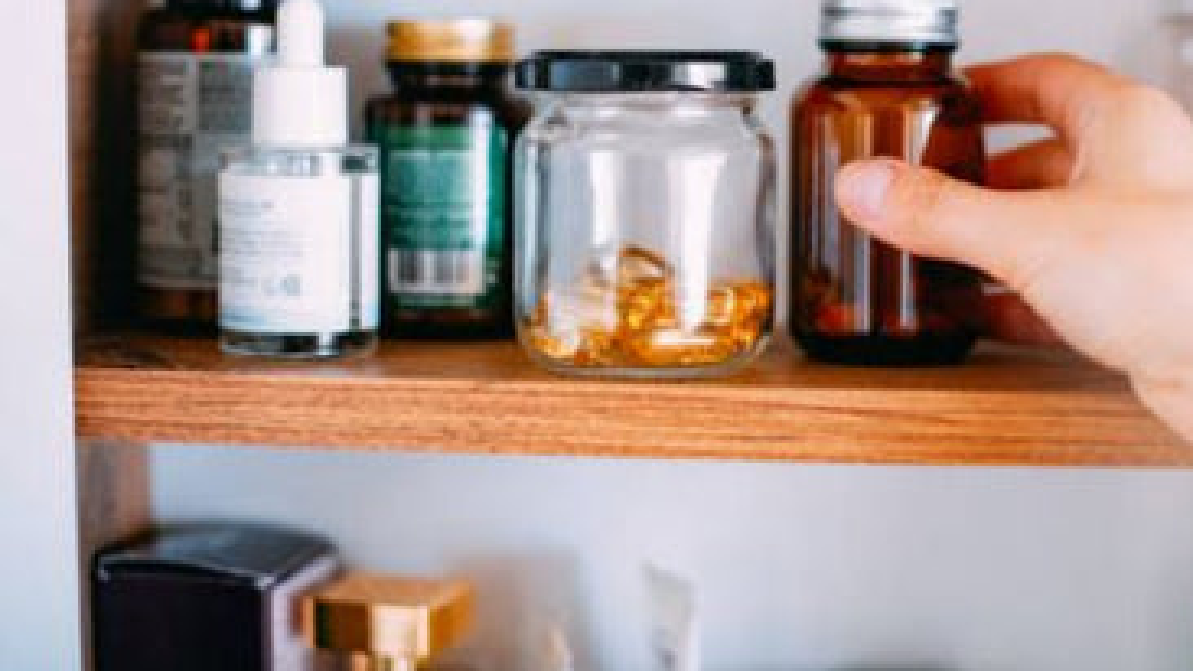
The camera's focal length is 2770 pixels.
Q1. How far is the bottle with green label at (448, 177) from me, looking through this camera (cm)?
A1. It's about 73.1 cm away.

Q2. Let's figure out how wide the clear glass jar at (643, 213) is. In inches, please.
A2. It measures about 2.6 in.

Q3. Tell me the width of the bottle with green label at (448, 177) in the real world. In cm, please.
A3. Probably around 3.3 cm.

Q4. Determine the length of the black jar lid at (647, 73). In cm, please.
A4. It measures roughly 6.3 cm.

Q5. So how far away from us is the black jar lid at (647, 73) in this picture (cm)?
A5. About 68.5 cm from the camera.

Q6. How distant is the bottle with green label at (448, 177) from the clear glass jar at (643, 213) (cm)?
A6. Roughly 5.5 cm in a straight line.

